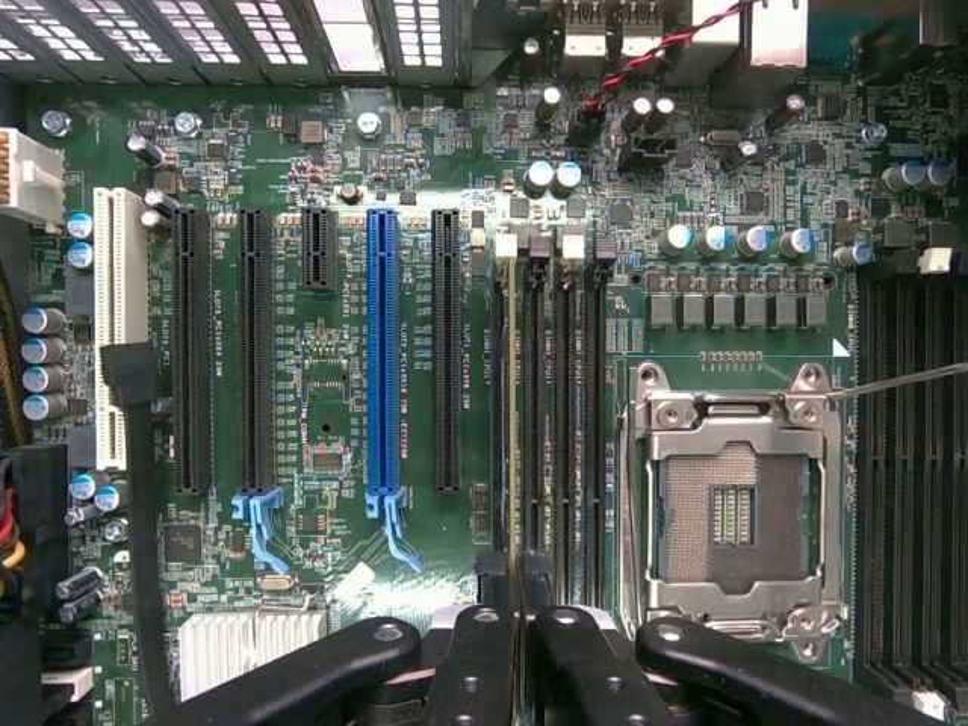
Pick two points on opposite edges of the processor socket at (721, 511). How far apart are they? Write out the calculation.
Actual size ≈ 7.5 cm
Opposite edges: (623, 511), (840, 511)
Size in the image = 840 − 623 = 217 px
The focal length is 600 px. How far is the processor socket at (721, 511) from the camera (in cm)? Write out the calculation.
Depth = focal length × actual size / size in the image = 600 × 7.5 / 217 = 20.7 cm
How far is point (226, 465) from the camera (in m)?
0.19
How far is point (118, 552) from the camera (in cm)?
19.4
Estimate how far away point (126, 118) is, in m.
0.19
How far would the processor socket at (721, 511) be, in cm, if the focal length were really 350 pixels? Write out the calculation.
Depth = focal length × actual size / size in the image = 350 × 7.5 / 217 = 12.1 cm
